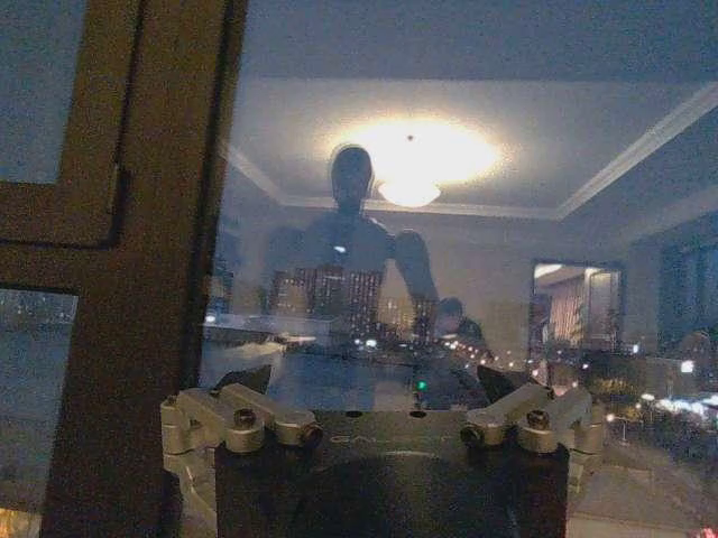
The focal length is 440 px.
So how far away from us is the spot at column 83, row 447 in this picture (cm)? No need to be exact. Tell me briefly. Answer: Around 22 centimetres.
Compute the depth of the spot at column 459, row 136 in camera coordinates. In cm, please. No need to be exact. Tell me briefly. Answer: I'd estimate 25 centimetres.
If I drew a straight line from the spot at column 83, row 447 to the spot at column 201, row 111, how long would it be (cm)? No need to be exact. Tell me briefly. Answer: ~19 centimetres
